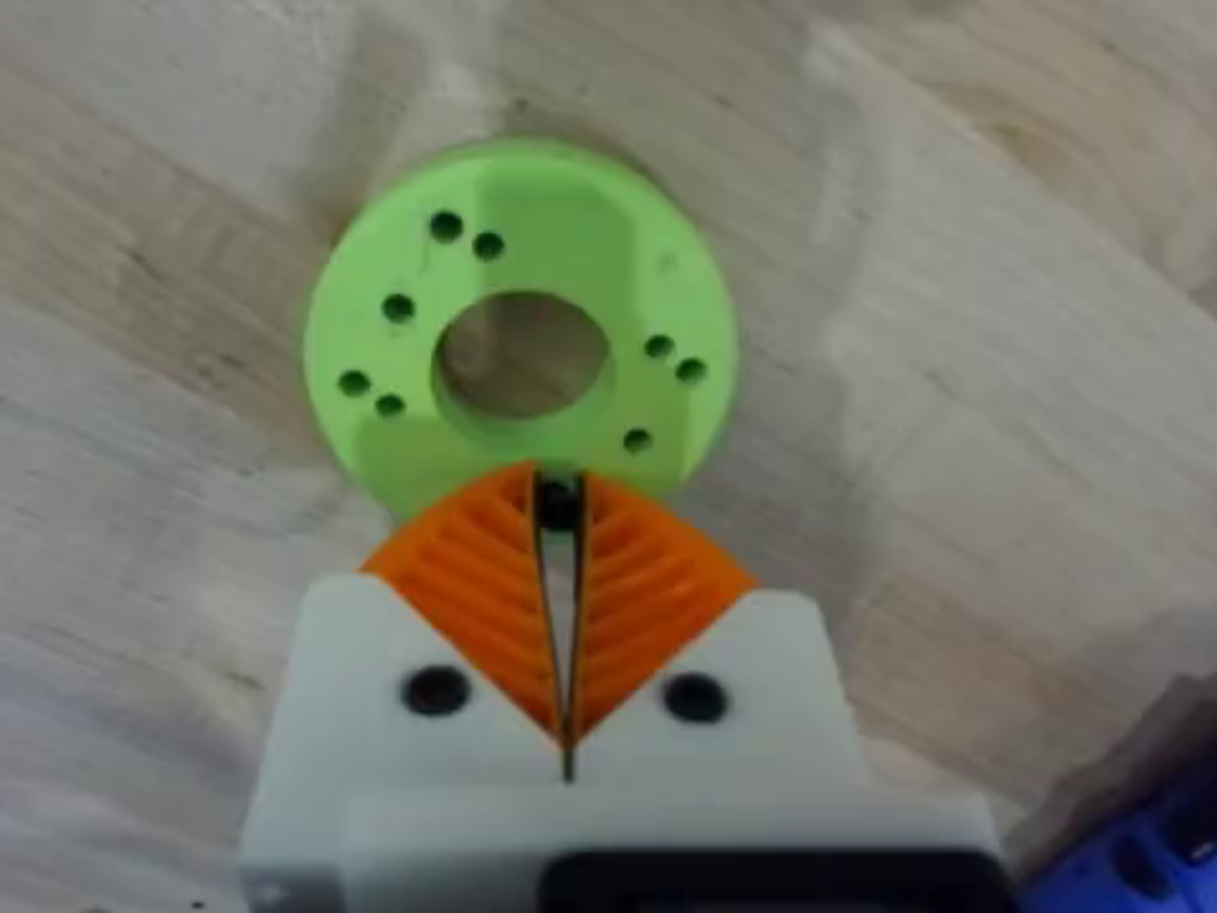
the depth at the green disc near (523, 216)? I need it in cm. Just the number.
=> 17.4
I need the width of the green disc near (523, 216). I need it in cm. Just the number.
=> 8.2
